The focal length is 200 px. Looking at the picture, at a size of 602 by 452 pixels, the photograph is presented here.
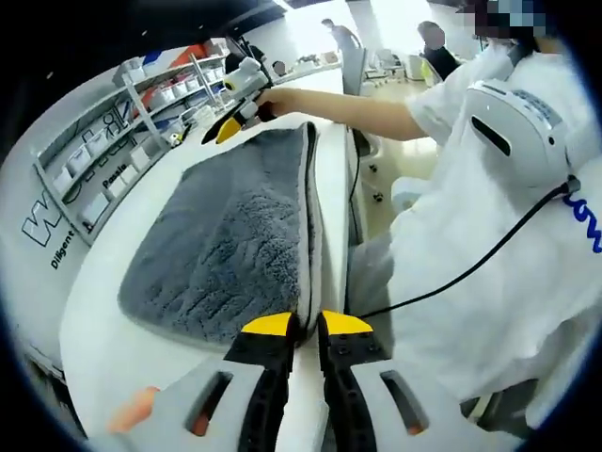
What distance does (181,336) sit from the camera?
0.15 metres

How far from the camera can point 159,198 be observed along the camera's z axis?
0.44 m

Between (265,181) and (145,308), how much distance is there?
0.22m

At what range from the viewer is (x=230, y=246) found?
0.17m

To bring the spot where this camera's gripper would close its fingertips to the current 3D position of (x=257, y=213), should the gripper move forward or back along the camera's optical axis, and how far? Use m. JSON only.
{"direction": "forward", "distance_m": 0.064}

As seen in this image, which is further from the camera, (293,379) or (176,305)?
(176,305)

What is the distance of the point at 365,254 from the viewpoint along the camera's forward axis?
35.8 centimetres

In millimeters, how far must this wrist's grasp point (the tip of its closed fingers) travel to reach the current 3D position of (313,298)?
10

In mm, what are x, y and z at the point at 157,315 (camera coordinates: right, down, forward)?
(-162, 99, 158)

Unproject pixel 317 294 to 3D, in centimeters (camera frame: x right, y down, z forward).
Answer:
(0.8, 4.6, 13.0)

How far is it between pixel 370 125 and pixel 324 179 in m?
0.19

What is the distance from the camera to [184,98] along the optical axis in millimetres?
2716

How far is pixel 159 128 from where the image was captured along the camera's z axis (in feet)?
7.77

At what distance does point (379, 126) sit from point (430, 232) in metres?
0.22

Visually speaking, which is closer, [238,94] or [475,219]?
[475,219]

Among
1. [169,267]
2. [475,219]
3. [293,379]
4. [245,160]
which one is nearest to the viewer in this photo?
[293,379]

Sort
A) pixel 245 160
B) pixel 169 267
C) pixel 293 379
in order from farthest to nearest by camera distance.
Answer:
pixel 245 160 → pixel 169 267 → pixel 293 379

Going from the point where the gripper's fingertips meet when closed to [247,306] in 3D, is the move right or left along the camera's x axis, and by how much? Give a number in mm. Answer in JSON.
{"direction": "left", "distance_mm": 40}

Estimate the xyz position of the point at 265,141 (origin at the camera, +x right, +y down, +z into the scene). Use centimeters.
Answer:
(-6.9, -14.8, 32.6)

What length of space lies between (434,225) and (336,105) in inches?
10.94

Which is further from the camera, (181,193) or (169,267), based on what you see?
(181,193)

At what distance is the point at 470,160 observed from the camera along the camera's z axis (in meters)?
0.17

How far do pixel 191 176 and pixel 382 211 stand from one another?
101.8 cm

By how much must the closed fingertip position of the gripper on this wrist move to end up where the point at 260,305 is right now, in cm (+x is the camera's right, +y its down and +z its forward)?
(-3.0, 0.7, 1.1)

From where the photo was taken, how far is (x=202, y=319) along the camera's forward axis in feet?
0.45

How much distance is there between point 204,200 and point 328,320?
26.2 cm

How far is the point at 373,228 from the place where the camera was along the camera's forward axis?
1050mm
